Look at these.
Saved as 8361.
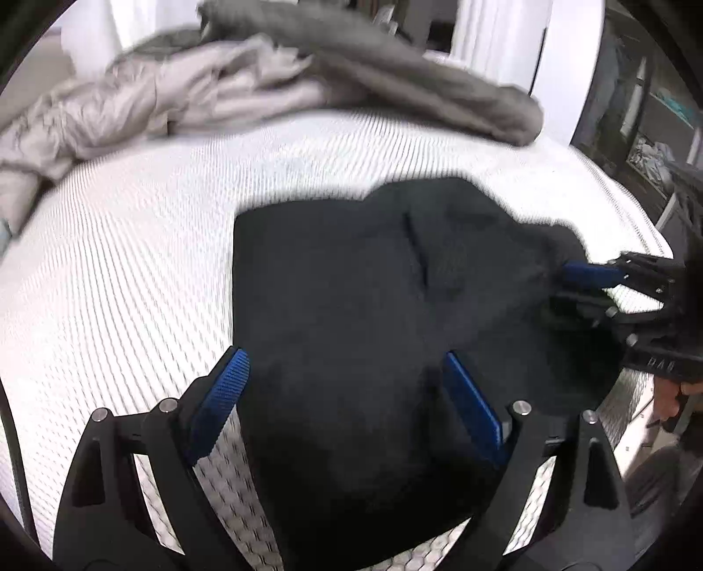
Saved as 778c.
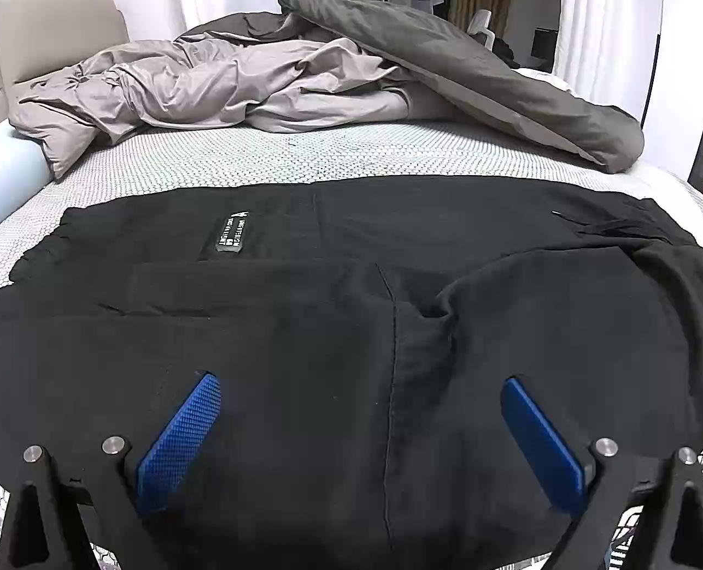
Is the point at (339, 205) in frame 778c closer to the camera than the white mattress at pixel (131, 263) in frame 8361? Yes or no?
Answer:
No.
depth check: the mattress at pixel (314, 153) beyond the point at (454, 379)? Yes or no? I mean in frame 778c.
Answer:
Yes.
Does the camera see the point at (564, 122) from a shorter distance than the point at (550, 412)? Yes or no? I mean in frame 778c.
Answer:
No.
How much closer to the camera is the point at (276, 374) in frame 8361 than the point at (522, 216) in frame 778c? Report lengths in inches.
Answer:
8
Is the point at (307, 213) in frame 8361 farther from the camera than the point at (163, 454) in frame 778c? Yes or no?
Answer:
Yes.
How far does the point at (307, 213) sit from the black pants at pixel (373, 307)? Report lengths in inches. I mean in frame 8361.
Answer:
4
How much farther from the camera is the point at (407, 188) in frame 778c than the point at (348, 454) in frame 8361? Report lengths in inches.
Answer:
11
